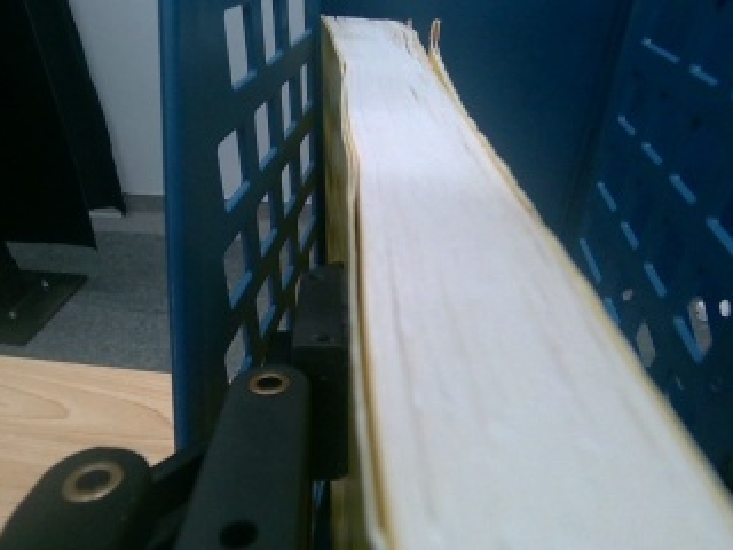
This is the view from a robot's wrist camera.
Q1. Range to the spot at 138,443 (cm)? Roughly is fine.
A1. About 28 centimeters from the camera.

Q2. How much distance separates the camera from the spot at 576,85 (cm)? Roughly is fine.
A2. That's 14 centimeters.

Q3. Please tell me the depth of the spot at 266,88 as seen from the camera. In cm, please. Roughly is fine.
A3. It's roughly 10 centimeters from the lens.

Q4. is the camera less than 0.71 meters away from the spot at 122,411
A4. Yes

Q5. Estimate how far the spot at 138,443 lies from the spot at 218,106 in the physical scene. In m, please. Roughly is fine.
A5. It's about 0.26 meters.

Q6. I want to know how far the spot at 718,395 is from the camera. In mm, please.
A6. About 74 millimeters from the camera.

